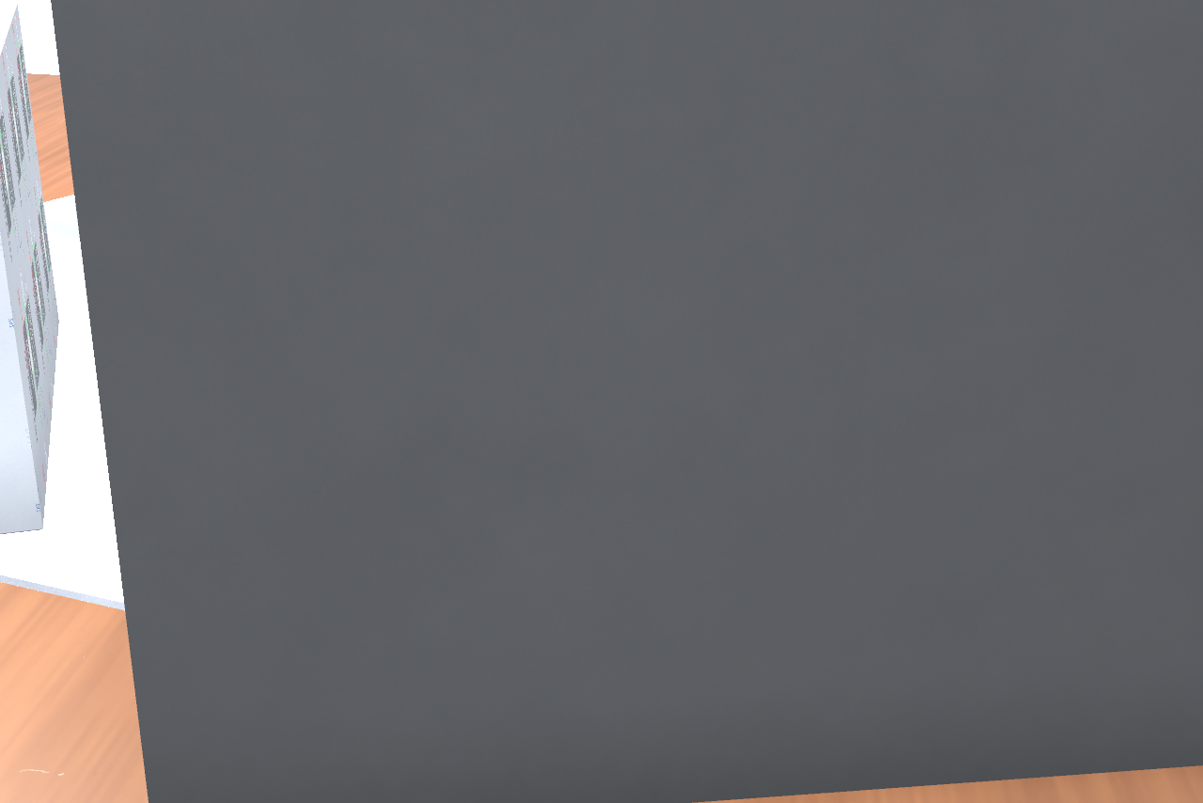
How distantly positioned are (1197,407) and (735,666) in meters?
0.14

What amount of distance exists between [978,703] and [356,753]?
0.550 feet

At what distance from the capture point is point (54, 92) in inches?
47.35

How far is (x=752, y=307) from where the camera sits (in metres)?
0.34

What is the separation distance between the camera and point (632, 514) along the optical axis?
0.36 m

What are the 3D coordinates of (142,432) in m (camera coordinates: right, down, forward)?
(-0.105, 0.007, 0.333)

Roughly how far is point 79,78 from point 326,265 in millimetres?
63

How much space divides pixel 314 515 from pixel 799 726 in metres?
0.14

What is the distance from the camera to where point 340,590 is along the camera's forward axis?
357 millimetres

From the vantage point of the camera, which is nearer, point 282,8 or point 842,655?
point 282,8

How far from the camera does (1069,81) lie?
0.33m

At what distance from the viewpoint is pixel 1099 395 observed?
14.37 inches

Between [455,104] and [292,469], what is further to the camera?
[292,469]

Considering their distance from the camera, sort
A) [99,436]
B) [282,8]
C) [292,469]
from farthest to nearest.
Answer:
[99,436]
[292,469]
[282,8]

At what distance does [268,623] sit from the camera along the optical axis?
1.174ft

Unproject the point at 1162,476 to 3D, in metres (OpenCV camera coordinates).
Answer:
(0.145, 0.019, 0.378)

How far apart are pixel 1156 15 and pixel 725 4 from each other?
9.9cm

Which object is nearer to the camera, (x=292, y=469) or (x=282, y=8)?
(x=282, y=8)

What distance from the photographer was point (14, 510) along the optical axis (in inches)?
20.50

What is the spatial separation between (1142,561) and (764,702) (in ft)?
0.35

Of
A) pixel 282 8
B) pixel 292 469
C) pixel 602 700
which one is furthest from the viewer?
pixel 602 700

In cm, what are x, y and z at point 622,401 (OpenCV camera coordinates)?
(0.5, 0.0, 34.7)

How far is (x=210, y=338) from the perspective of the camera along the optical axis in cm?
32.6
